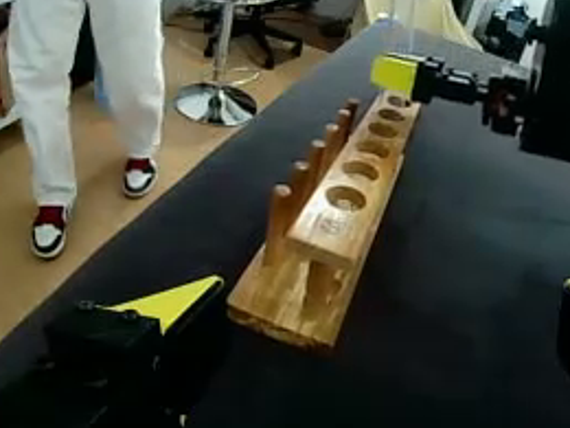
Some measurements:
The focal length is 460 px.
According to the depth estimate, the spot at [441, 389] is 0.26m from the camera.
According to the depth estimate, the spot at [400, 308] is 0.31m from the camera.
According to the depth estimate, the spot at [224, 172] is 0.40m from the camera.
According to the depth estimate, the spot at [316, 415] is 0.24m from the camera.
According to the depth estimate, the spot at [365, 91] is 0.59m from the camera.
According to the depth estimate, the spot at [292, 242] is 0.23m from the camera.
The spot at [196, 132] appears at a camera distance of 1.82m.
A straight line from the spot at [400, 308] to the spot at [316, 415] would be 0.10m long.
